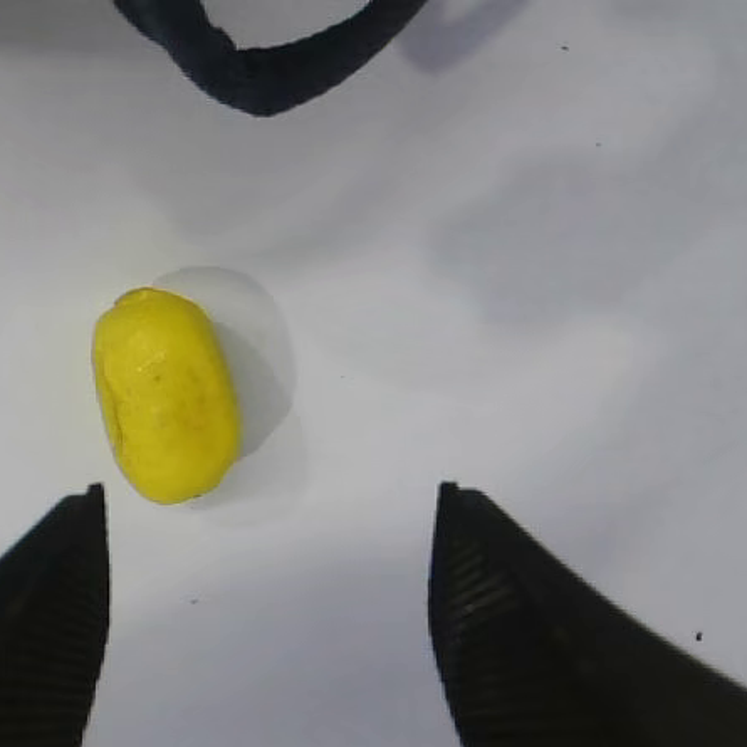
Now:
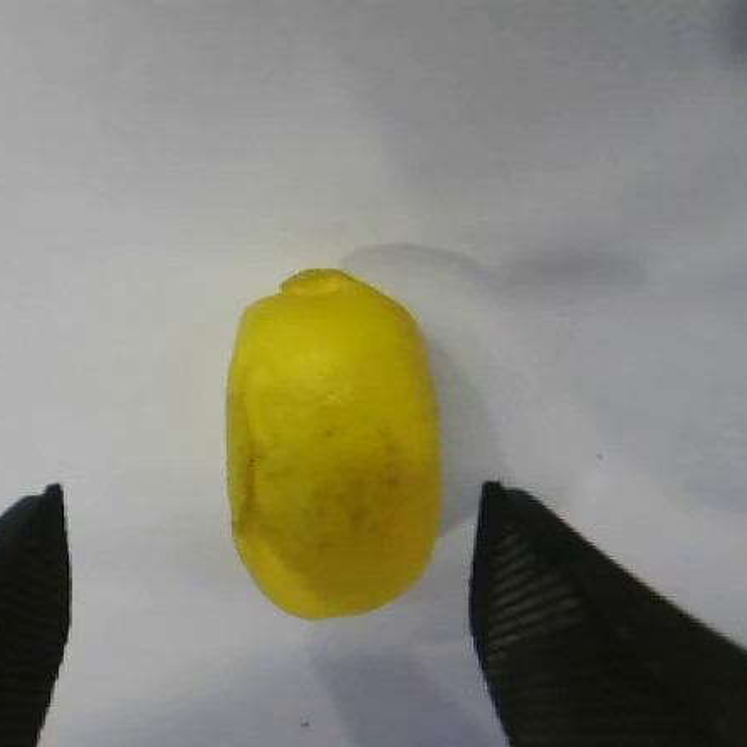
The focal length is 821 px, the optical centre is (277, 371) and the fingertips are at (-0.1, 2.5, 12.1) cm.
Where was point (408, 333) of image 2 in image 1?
[196, 314]
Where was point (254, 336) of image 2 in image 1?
[102, 333]
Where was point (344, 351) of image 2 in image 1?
[158, 329]
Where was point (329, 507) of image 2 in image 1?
[168, 421]
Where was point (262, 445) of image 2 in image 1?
[120, 395]
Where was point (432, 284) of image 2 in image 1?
[211, 288]
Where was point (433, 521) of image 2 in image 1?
[233, 420]
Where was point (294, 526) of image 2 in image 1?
[149, 439]
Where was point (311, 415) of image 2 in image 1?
[145, 369]
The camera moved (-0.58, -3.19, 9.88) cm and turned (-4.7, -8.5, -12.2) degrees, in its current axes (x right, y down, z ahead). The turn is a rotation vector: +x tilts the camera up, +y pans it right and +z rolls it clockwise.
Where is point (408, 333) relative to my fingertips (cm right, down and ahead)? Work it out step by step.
In image 1: (196, 314)
Lens distortion: small
Without the rotation = (196, 314) rotated by (4.7, 8.5, 12.2) degrees = (338, 243)
Disparity in y = 243 − 333 = -90 px
Pixels from centre = 243 − 371 = -128 px
Depth = (focal length × move down − pixels from centre × move ahead) ÷ disparity = (821 × (-3.19) − (-128) × 9.88) ÷ (-90) = (-2618.99 − (-1264.64)) ÷ (-90) = -1354.35 ÷ (-90) = 15.0 cm
Right of the camera = (x − centre x) × depth ÷ focal length = (408 − 277) × 15.0 ÷ 821 = 2.4 cm
Down from the camera = (y − centre y) × depth ÷ focal length = (333 − 371) × 15.0 ÷ 821 = -0.7 cm
From the fingertips = (right, down, depth) − fingertips = (2.4, -0.7, 15.0) − (-0.1, 2.5, 12.1) = (2.5, -3.2, 2.9) cm
Between the fingers? no
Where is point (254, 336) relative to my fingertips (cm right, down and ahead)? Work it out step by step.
In image 1: (102, 333)
Lens distortion: small
Without the rotation = (102, 333) rotated by (4.7, 8.5, 12.2) degrees = (243, 244)
Disparity in y = 244 − 336 = -92 px
Pixels from centre = 244 − 371 = -127 px
Depth = (focal length × move down − pixels from centre × move ahead) ÷ disparity = (821 × (-3.19) − (-127) × 9.88) ÷ (-92) = (-2618.99 − (-1254.76)) ÷ (-92) = -1364.23 ÷ (-92) = 14.8 cm
Right of the camera = (x − centre x) × depth ÷ focal length = (254 − 277) × 14.8 ÷ 821 = -0.4 cm
Down from the camera = (y − centre y) × depth ÷ focal length = (336 − 371) × 14.8 ÷ 821 = -0.6 cm
From the fingertips = (right, down, depth) − fingertips = (-0.4, -0.6, 14.8) − (-0.1, 2.5, 12.1) = (-0.3, -3.1, 2.7) cm
Between the fingers? no
